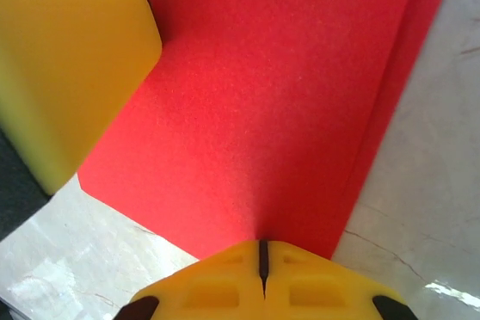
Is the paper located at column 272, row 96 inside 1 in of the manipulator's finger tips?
No
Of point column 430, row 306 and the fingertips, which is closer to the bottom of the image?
Point column 430, row 306
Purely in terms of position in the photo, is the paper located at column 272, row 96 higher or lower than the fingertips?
Higher
